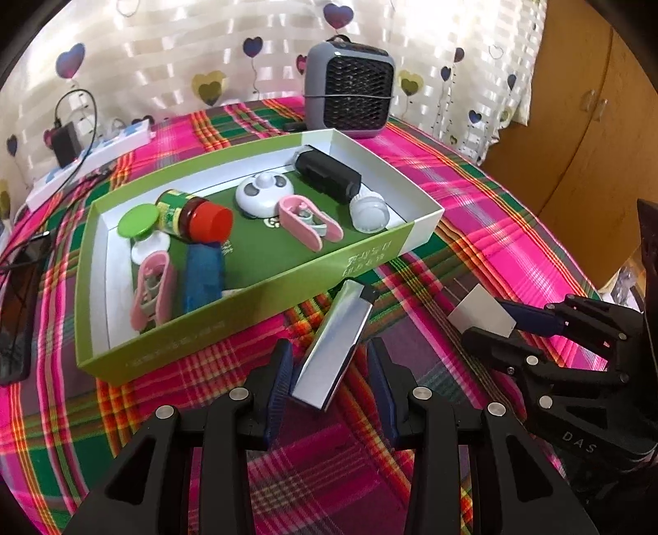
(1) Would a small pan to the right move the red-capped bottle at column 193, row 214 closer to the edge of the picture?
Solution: yes
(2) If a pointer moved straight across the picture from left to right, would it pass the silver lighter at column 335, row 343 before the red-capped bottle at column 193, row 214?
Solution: no
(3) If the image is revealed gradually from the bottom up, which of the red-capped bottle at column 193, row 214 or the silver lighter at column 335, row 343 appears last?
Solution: the red-capped bottle
